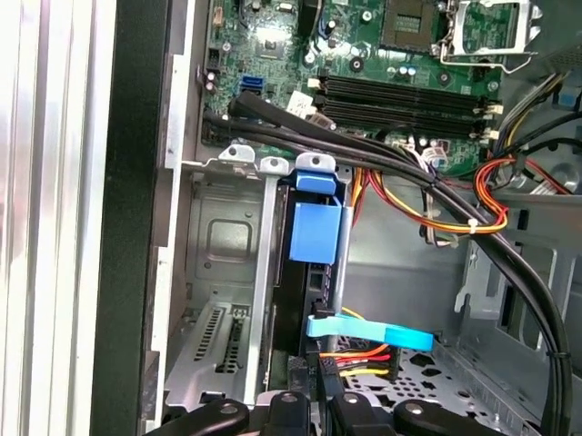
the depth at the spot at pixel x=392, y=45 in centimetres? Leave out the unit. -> 29.1
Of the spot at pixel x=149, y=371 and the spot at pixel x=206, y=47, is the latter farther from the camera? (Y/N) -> Y
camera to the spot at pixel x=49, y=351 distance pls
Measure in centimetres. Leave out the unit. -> 31.2
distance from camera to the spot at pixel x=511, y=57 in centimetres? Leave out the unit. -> 28.3
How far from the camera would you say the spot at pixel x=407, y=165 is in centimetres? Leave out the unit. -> 24.0
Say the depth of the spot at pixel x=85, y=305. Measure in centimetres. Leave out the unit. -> 30.9
